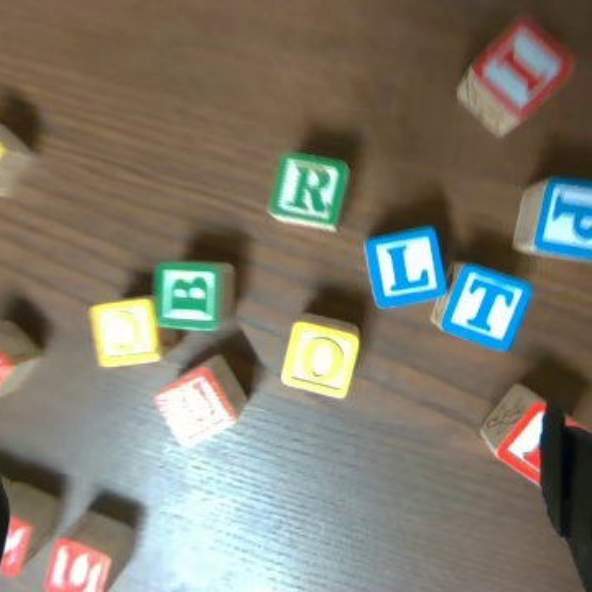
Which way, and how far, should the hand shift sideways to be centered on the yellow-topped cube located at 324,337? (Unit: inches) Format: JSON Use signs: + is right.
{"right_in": 1.1}
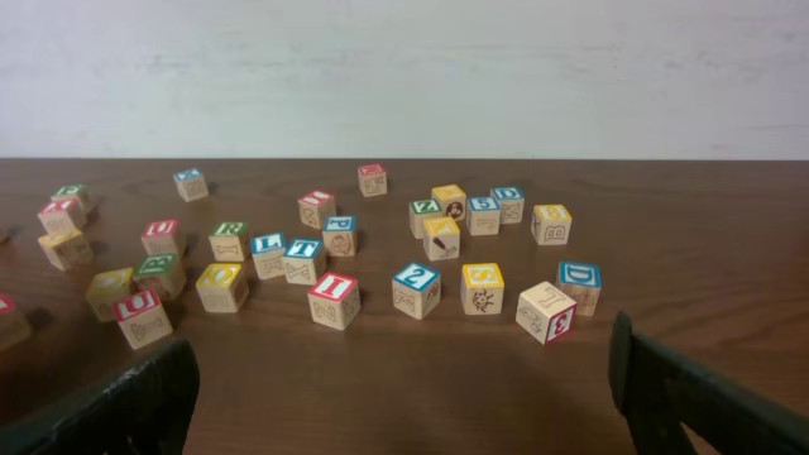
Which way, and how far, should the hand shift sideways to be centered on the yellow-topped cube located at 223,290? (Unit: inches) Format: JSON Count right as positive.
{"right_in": -5.8}
